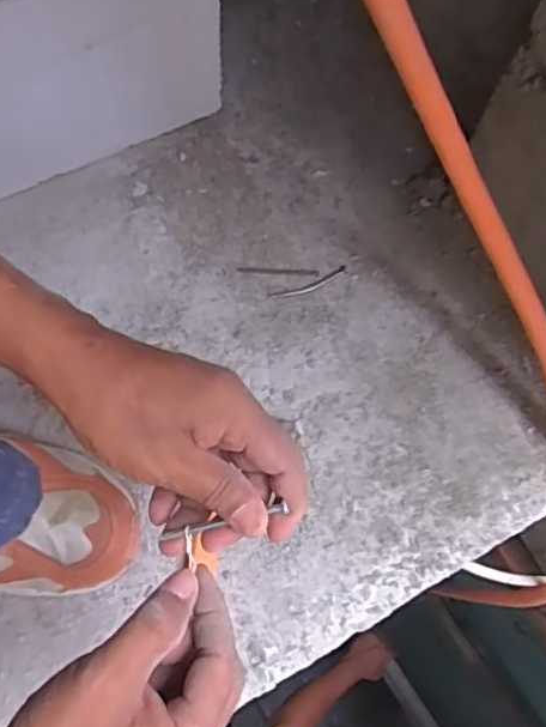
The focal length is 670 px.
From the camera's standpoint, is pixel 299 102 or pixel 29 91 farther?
pixel 299 102

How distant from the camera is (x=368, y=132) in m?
0.658

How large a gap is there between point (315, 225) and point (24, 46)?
289 millimetres

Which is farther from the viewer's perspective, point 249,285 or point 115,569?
point 249,285

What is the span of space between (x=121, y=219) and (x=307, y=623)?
38.5cm

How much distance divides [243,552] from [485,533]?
0.199 metres

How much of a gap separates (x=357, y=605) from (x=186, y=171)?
0.417 meters

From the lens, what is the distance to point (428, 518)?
56.0 centimetres

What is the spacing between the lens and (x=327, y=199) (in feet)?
2.082

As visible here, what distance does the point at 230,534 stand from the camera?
36.1 cm

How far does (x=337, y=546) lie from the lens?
550mm

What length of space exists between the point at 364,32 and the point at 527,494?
493 mm

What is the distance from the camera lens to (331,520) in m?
0.557

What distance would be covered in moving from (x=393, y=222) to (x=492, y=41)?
178 mm

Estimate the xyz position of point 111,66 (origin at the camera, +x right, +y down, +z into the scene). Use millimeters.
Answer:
(-132, -244, 531)

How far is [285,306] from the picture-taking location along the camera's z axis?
1.974 ft

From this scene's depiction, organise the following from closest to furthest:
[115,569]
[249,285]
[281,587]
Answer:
[115,569] < [281,587] < [249,285]

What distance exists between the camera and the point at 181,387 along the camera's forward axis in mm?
327

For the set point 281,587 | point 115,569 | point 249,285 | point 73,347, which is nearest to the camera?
point 73,347

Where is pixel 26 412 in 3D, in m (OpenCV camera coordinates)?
(-0.206, 0.040, 0.562)

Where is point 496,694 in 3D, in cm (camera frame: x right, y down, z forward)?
(44.9, 66.0, 139.2)

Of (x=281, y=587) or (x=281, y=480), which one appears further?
(x=281, y=587)

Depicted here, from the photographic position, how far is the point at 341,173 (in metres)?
0.644
